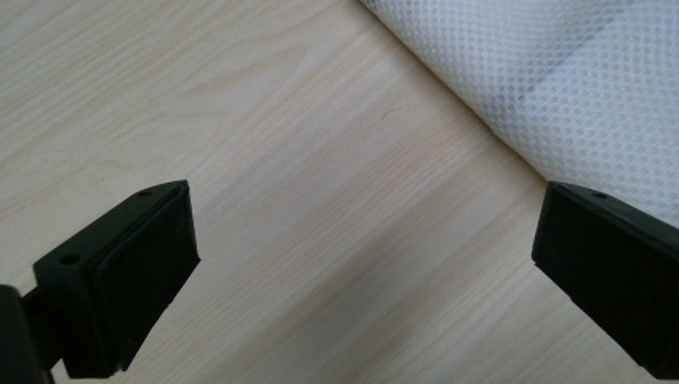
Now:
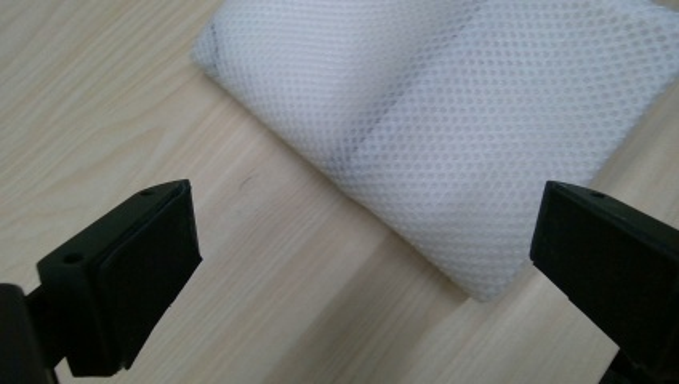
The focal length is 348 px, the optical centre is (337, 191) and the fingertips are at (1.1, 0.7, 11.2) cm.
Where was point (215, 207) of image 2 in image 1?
[356, 132]
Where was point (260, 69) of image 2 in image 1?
[422, 5]
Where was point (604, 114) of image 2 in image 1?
out of view
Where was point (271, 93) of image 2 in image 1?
[430, 31]
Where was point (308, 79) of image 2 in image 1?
[475, 19]
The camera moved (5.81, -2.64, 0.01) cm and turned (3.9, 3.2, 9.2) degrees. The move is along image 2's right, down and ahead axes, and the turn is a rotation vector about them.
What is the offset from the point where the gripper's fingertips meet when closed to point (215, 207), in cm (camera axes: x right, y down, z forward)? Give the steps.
In image 1: (356, 132)
Lens distortion: small
With the camera's turn undone = (356, 132) rotated by (-3.9, -3.2, -9.2) degrees = (329, 155)
Parallax in x = 329 − 215 = 114 px
Pixels from centre = 329 − 337 = -8 px
Depth = (focal length × move right − pixels from centre × move ahead) ÷ parallax = (348 × 5.81 − (-8) × 0.01) ÷ 114 = (2021.88 − (-0.08)) ÷ 114 = 2021.96 ÷ 114 = 17.7 cm
Right of the camera = (x − centre x) × depth ÷ focal length = (215 − 337) × 17.7 ÷ 348 = -6.2 cm
Down from the camera = (y − centre y) × depth ÷ focal length = (207 − 191) × 17.7 ÷ 348 = 0.8 cm
Offset = (right, down, depth) − fingertips = (-6.2, 0.8, 17.7) − (1.1, 0.7, 11.2) = (-7.3, 0.1, 6.5) cm
Would closing now pinch that exact spot? no
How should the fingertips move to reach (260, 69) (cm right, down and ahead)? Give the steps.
In image 1: (422, 5)
Lens distortion: small
With the camera's turn undone = (422, 5) rotated by (-3.9, -3.2, -9.2) degrees = (372, 27)
Parallax in x = 372 − 260 = 112 px
Pixels from centre = 372 − 337 = 35 px
Depth = (focal length × move right − pixels from centre × move ahead) ÷ parallax = (348 × 5.81 − 35 × 0.01) ÷ 112 = (2021.88 − 0.35) ÷ 112 = 2021.53 ÷ 112 = 18.0 cm
Right of the camera = (x − centre x) × depth ÷ focal length = (260 − 337) × 18.0 ÷ 348 = -4.0 cm
Down from the camera = (y − centre y) × depth ÷ focal length = (69 − 191) × 18.0 ÷ 348 = -6.3 cm
Offset = (right, down, depth) − fingertips = (-4.0, -6.3, 18.0) − (1.1, 0.7, 11.2) = (-5.1, -7.0, 6.8) cm
Would closing now pinch that exact spot? no
